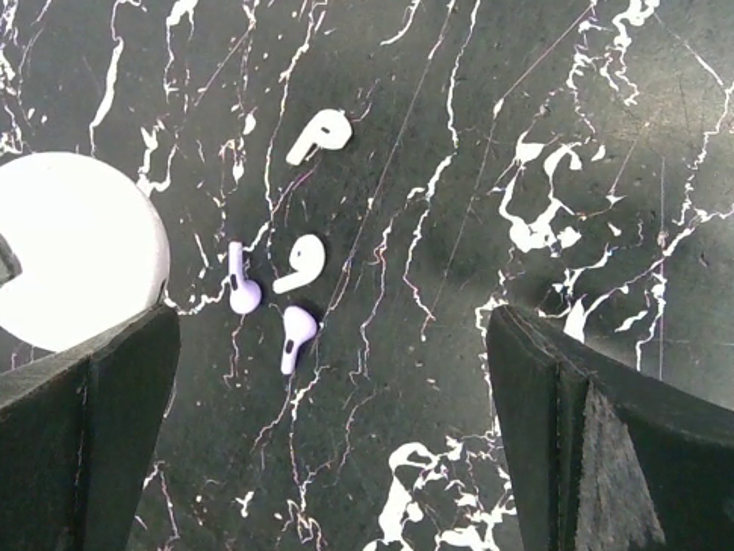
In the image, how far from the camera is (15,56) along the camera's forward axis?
0.331m

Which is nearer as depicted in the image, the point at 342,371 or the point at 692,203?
the point at 692,203

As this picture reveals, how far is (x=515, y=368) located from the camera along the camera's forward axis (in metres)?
0.125

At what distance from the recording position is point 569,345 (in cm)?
11.1

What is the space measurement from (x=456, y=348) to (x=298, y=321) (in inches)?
2.68

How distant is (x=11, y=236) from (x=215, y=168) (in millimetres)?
150

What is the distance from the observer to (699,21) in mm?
183

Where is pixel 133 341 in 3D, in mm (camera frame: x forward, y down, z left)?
(119, 13, 47)

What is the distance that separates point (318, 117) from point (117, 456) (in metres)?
0.165

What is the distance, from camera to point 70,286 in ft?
0.456

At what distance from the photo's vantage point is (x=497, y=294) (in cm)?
22.7

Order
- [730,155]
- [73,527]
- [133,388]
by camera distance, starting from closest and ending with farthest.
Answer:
[73,527]
[133,388]
[730,155]

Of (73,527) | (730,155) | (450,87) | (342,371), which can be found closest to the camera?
(73,527)

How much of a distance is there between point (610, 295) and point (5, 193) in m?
0.185

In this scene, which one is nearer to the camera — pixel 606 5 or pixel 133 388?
pixel 133 388

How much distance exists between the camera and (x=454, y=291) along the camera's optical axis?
0.234 meters

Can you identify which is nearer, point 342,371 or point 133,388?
point 133,388

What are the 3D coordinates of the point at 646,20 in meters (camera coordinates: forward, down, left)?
(0.190, -0.083, -0.092)

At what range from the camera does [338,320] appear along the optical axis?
0.260 meters

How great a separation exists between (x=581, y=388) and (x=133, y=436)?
3.36 inches

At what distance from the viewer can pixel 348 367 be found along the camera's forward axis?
0.261m

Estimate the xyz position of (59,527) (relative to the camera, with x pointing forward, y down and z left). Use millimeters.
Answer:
(90, 38, 46)
